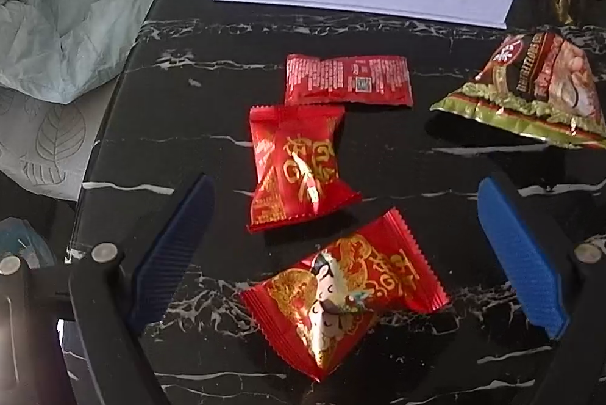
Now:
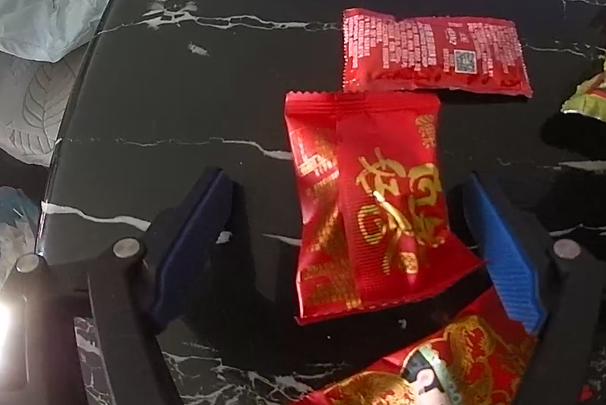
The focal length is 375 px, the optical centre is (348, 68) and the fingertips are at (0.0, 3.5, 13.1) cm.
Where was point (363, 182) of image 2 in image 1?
[286, 149]
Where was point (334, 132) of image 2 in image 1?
[277, 128]
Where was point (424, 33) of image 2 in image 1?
[336, 67]
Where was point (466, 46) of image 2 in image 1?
[365, 74]
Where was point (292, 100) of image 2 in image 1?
[253, 112]
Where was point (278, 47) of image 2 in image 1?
[246, 80]
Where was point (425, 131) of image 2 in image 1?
[331, 125]
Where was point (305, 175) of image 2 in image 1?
[259, 152]
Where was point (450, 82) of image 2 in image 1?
[352, 97]
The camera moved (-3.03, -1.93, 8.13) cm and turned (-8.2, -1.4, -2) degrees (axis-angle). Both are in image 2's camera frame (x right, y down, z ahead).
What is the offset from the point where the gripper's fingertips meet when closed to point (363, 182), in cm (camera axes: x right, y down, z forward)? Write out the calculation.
Match in image 1: (286, 149)
Lens distortion: small
Corrected for the turn = (286, 149) rotated by (8.2, 1.4, 2) degrees = (295, 92)
Parallax in y = 92 - 182 = -90 px
Pixels from centre = 92 - 68 = 24 px
Depth = (focal length * move down - pixels from centre * move ahead) / parallax = (375 * (-1.93) - 24 * 8.13) / (-90) = (-723.75 - 195.12) / (-90) = -918.87 / (-90) = 10.2 cm
Right of the camera = (x - centre x) * depth / focal length = (363 - 348) * 10.2 / 375 = 0.4 cm
Down from the camera = (y - centre y) * depth / focal length = (182 - 68) * 10.2 / 375 = 3.1 cm
Offset = (right, down, depth) - fingertips = (0.4, 3.1, 10.2) - (0.0, 3.5, 13.1) = (0.4, -0.4, -2.9) cm
Between the fingers? maybe
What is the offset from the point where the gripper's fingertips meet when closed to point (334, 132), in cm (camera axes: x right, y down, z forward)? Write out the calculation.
Match in image 1: (277, 128)
Lens distortion: small
Corrected for the turn = (277, 128) rotated by (8.2, 1.4, 2) degrees = (286, 71)
Parallax in y = 71 - 132 = -61 px
Pixels from centre = 71 - 68 = 3 px
Depth = (focal length * move down - pixels from centre * move ahead) / parallax = (375 * (-1.93) - 3 * 8.13) / (-61) = (-723.75 - 24.39) / (-61) = -748.14 / (-61) = 12.3 cm
Right of the camera = (x - centre x) * depth / focal length = (334 - 348) * 12.3 / 375 = -0.5 cm
Down from the camera = (y - centre y) * depth / focal length = (132 - 68) * 12.3 / 375 = 2.1 cm
Offset = (right, down, depth) - fingertips = (-0.5, 2.1, 12.3) - (0.0, 3.5, 13.1) = (-0.5, -1.4, -0.8) cm
Between the fingers? maybe
